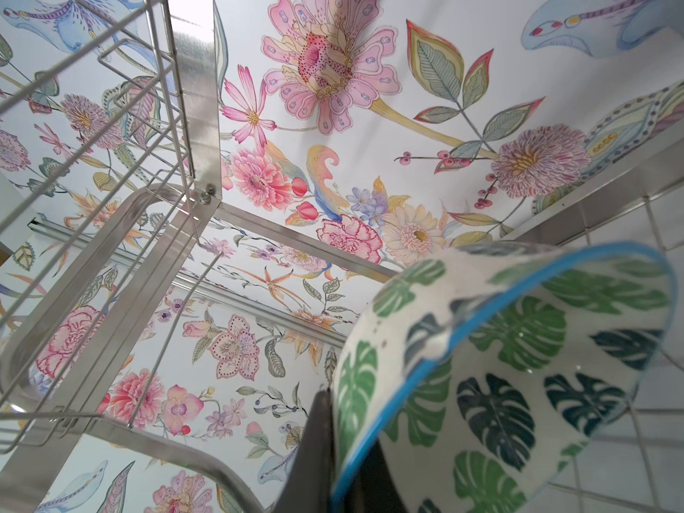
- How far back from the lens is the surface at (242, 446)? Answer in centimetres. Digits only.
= 75.4
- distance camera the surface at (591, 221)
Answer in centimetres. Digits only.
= 21.7
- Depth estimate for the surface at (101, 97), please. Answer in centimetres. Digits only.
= 40.0
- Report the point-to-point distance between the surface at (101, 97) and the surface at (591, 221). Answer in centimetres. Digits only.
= 59.9
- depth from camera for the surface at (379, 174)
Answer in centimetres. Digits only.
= 39.3
